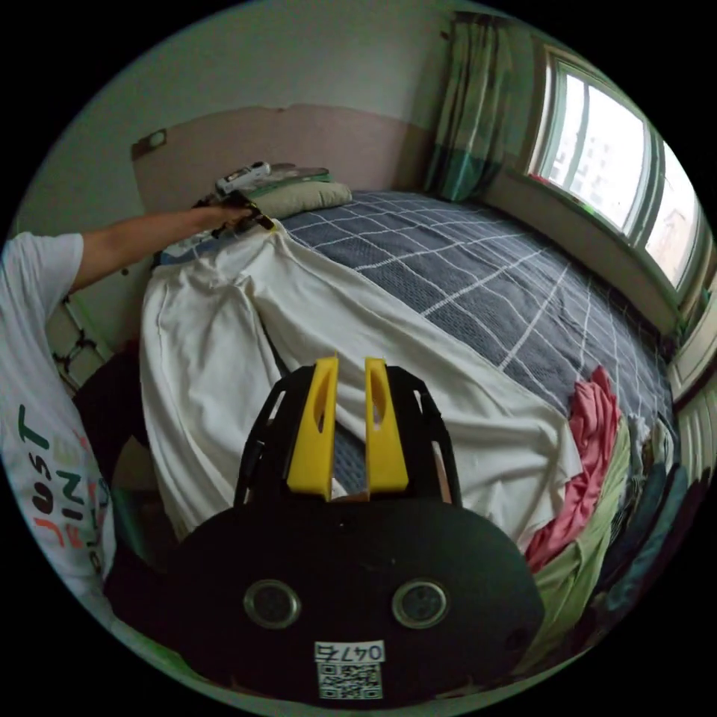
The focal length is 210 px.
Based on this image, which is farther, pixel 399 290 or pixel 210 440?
pixel 399 290

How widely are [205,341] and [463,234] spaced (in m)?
0.923

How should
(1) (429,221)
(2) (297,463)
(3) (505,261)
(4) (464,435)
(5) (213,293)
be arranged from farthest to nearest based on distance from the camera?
(1) (429,221) > (3) (505,261) > (5) (213,293) > (4) (464,435) > (2) (297,463)

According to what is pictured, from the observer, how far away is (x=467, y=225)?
2.623 ft

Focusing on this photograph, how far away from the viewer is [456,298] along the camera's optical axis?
42.7 cm

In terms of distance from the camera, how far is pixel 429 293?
0.426 meters

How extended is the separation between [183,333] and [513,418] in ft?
1.817

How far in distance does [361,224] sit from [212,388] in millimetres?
685

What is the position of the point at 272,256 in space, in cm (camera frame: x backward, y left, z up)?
(-42.9, 20.6, 24.8)

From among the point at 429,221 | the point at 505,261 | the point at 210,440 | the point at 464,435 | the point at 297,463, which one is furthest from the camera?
the point at 429,221

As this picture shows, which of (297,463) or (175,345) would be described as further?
(175,345)

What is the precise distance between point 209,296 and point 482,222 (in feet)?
4.279

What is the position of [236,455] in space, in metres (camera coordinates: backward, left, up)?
(-0.195, 0.138, -0.102)

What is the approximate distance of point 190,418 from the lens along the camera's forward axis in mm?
207

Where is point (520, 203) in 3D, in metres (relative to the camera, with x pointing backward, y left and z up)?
(-0.926, -1.088, 1.090)

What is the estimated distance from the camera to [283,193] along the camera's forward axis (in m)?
0.594

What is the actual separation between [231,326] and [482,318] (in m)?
0.480

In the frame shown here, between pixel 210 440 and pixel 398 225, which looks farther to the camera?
pixel 398 225

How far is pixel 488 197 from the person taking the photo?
3.528 ft

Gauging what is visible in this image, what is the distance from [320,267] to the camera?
0.426 m

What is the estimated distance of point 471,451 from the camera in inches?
9.52

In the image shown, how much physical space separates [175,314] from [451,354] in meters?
0.513

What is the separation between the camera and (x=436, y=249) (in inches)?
22.18
